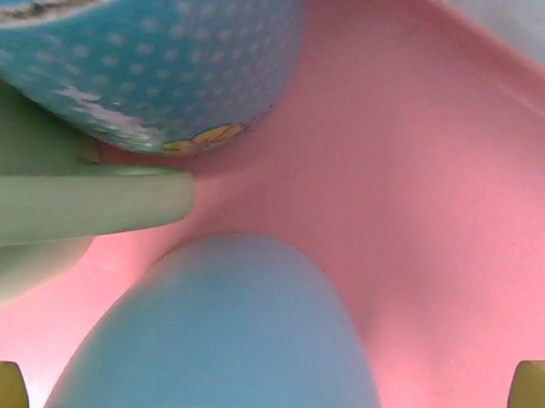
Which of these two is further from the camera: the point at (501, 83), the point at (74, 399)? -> The point at (501, 83) sits farther back.
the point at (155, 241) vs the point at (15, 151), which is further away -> My answer is the point at (155, 241).
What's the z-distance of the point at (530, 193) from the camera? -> I'd estimate 171 mm.
